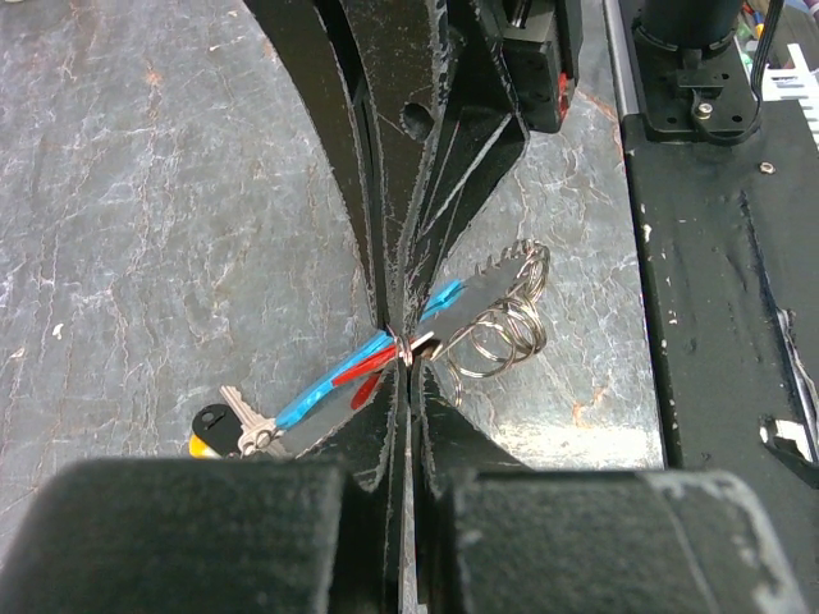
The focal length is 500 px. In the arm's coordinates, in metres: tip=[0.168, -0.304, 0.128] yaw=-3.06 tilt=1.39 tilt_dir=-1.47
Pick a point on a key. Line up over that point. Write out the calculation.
Key: pixel (260, 429)
Spot straight below the gripper: (446, 458)
Offset right in the image ~ -0.091 m
Offset up in the image ~ 0.014 m
Image right, in the arm's axes = (cos(yaw), sin(yaw)) = (cos(-3.06), sin(-3.06)) = (-0.997, -0.082)
Image up, in the arm's axes = (-sin(yaw), cos(yaw)) = (0.082, -0.997)
Move = offset right * image right + offset up * image up = -0.091 * (-0.997, -0.082) + 0.014 * (0.082, -0.997) = (0.092, -0.006) m
Goal = tip + move = (0.168, -0.304) + (0.092, -0.006) = (0.260, -0.310) m
Distance to move = sqrt(0.092**2 + (-0.006)**2) = 0.092 m
Lined up before moving (within 0.02 m)? 0.092 >= 0.02, so no
